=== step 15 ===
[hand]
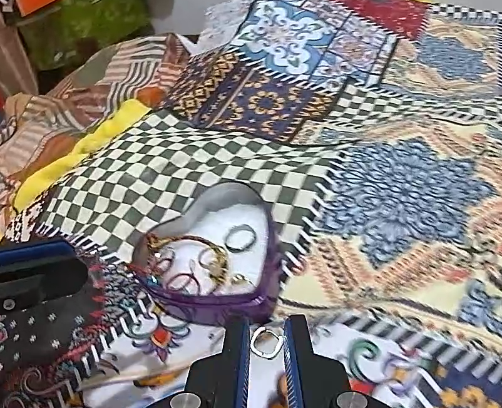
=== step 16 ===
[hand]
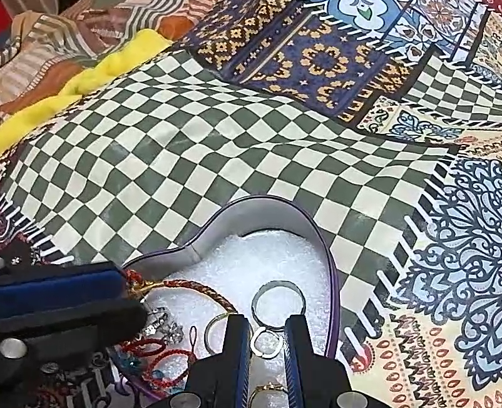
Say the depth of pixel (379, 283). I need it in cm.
16.6
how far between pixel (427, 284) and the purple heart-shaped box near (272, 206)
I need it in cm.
7.9
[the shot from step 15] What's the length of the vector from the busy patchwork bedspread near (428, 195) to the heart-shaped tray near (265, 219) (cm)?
12.3
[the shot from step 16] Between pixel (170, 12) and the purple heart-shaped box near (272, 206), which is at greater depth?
pixel (170, 12)
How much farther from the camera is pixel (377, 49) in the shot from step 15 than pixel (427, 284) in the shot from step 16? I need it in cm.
34.7
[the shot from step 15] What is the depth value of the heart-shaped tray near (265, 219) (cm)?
25.7
